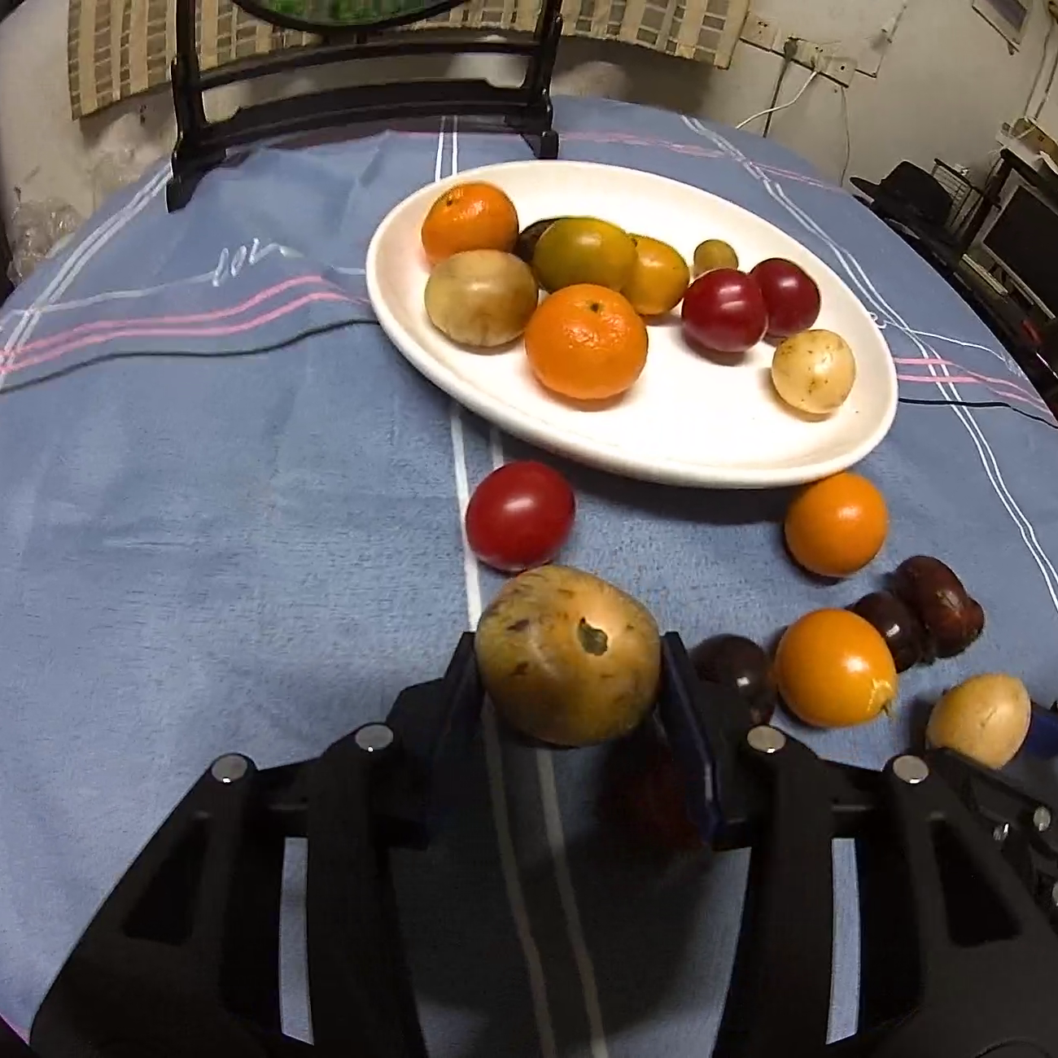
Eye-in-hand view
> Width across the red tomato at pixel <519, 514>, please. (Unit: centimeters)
2.9 cm
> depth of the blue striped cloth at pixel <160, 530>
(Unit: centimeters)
13.0 cm
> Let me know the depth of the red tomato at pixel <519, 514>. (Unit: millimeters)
133 mm
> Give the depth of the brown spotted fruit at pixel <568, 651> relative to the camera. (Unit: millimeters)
98 mm
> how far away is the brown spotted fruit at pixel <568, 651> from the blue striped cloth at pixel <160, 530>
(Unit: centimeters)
14.5 cm
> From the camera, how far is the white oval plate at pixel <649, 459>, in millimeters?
139 mm
